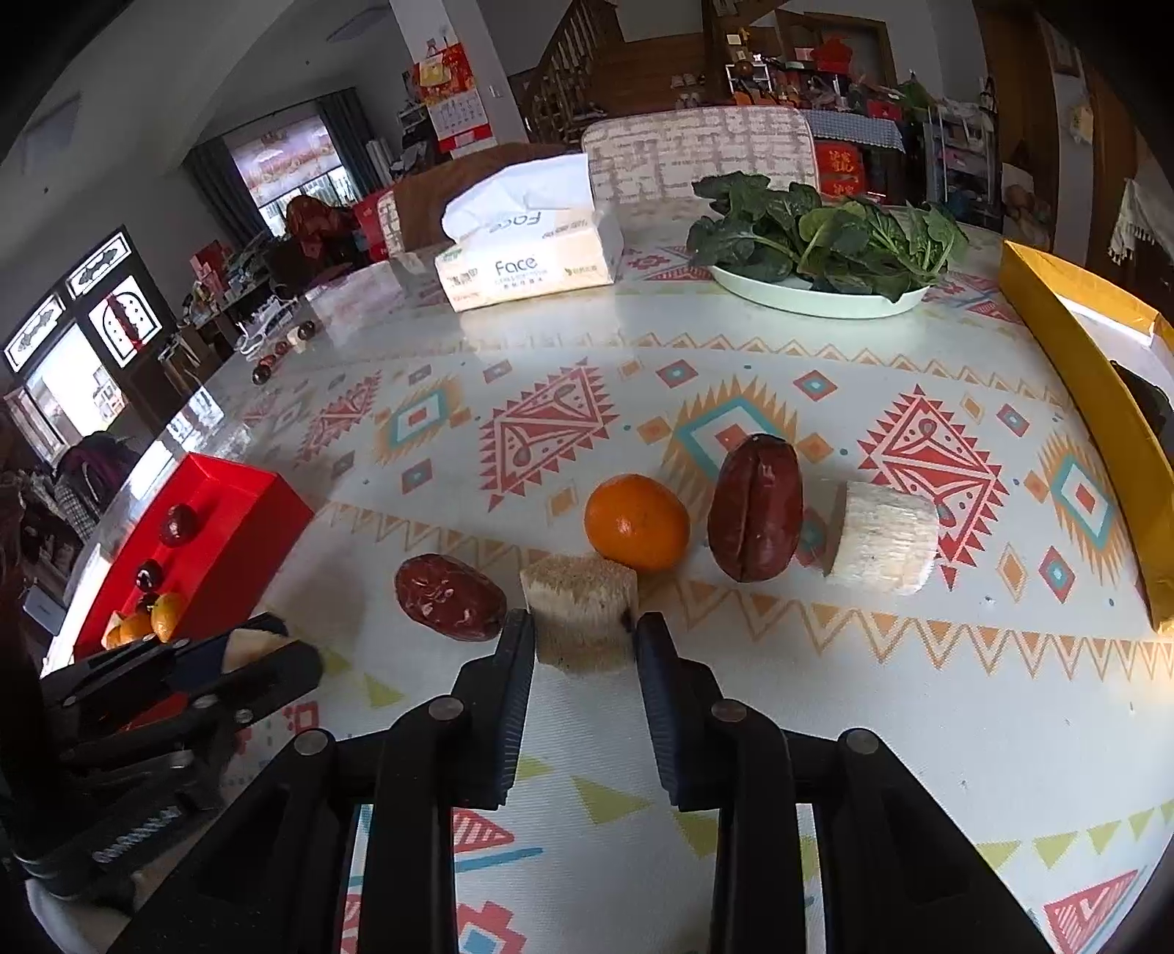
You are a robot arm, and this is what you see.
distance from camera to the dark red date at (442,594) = 13.9 cm
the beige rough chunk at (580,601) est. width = 2.9 cm
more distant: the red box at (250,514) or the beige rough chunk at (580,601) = the red box
